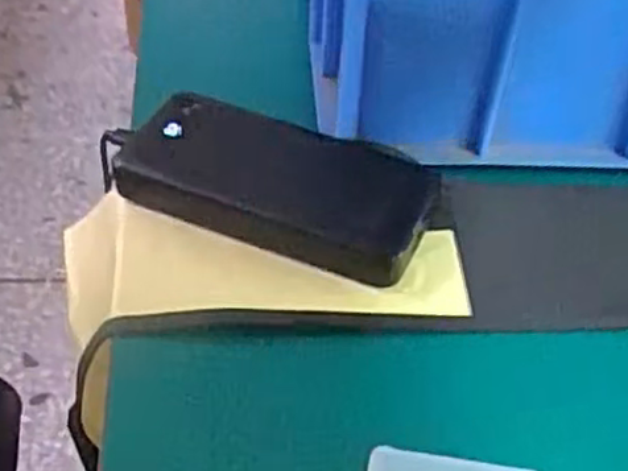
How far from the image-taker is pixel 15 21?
2.181 meters

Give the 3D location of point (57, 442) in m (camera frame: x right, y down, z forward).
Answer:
(-0.356, 0.291, 1.222)

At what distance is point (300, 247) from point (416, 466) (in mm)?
145

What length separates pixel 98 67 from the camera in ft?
6.708

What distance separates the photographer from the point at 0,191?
1664 mm

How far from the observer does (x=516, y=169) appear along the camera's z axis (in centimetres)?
48.4

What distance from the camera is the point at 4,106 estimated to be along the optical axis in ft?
6.145

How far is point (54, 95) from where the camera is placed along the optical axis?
1.907 metres

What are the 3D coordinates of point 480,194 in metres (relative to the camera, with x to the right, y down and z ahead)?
(0.091, -0.022, 0.473)

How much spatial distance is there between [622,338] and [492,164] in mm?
130

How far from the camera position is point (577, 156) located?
0.489 metres

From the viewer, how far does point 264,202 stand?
1.412ft

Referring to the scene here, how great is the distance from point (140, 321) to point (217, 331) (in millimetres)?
35

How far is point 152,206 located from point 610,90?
251 mm

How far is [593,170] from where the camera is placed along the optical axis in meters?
0.491

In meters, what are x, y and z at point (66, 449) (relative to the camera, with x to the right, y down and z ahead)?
(-0.343, 0.299, 1.217)

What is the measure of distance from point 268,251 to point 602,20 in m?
0.208
